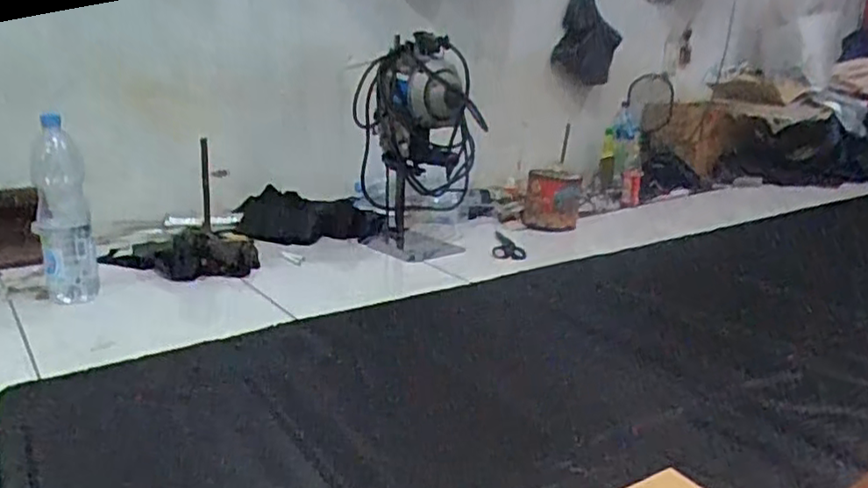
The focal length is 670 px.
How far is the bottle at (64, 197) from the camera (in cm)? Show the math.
Endpoints: (46, 113), (74, 303)
Physical size ~ 33.8 cm
Size in pixels = sqrt((74 - 46)**2 + (303 - 113)**2) = 192 px
Distance from the camera = focal length * physical size / size in pixels = 670 * 33.8 / 192 = 117.9 cm
